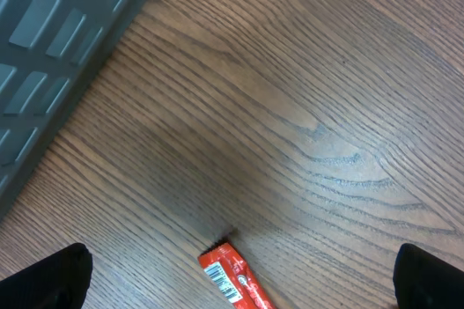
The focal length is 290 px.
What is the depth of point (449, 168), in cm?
21.1
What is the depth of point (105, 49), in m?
0.201
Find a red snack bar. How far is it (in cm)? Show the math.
Pixel: (223, 263)
Opposite edges: (226, 296), (253, 275)
Apparent size = √((253 - 226)² + (296 - 275)²) = 34 px
Physical size ≈ 2.7 cm
Depth = focal length · physical size / apparent size = 290 · 2.7 / 34 = 23.0 cm
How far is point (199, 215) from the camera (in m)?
0.222
